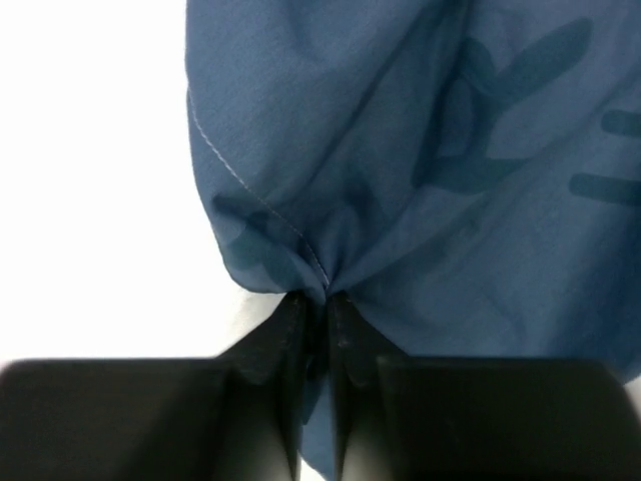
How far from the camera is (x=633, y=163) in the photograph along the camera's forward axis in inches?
5.31

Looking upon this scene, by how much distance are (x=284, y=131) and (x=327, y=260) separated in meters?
0.044

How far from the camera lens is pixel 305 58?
0.346 ft

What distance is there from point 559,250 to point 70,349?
0.185m

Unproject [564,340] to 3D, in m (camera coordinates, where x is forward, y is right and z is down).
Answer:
(0.148, 0.093, 0.038)

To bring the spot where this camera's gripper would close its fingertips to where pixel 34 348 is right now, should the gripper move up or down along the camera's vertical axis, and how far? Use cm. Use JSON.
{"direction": "down", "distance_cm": 2.1}

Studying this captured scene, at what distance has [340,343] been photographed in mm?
90

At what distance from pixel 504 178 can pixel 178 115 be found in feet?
0.374

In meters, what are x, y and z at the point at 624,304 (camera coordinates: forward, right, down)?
(0.143, 0.113, 0.024)

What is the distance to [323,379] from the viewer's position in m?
0.129

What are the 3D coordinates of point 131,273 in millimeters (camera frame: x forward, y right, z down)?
(145, -69, 13)

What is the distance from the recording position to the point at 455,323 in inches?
5.76

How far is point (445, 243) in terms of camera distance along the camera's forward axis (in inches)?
5.49

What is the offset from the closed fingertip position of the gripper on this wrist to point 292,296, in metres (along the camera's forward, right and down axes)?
(-0.021, -0.008, -0.002)

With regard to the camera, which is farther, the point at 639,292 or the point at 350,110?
the point at 639,292

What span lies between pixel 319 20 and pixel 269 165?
0.041 metres

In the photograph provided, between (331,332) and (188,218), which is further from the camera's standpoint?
(188,218)

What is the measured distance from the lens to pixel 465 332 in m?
0.147

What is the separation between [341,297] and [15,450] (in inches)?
4.02

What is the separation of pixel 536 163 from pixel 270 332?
10.7cm

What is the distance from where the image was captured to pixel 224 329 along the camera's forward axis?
0.148 meters

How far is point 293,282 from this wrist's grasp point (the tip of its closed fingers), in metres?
0.023

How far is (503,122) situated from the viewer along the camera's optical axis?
13.0 centimetres

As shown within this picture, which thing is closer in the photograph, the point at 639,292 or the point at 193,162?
the point at 193,162

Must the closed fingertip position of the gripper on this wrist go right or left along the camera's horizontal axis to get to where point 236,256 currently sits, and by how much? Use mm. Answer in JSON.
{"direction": "left", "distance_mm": 26}
